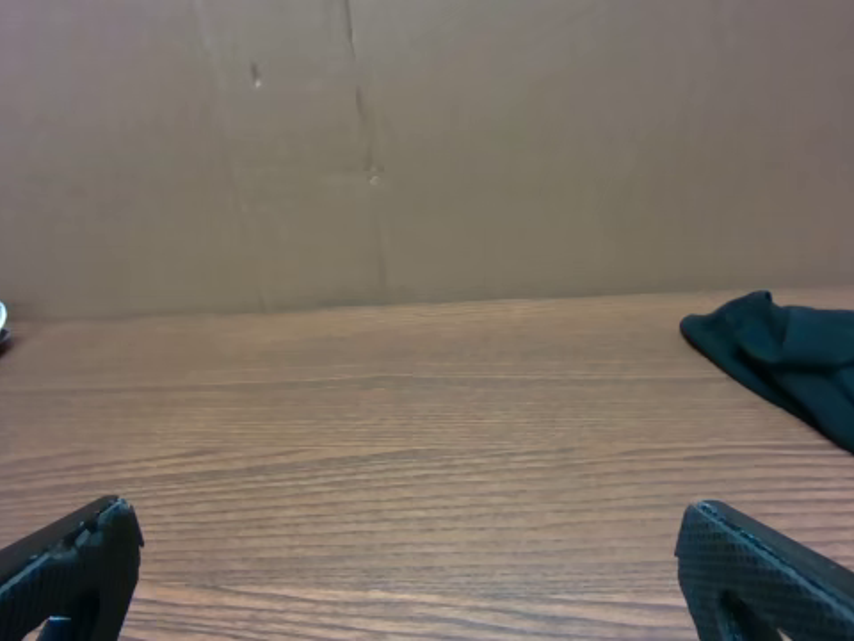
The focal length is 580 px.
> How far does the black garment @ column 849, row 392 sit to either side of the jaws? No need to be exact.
right 287 mm
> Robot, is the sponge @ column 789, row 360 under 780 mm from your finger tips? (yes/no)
sponge not visible
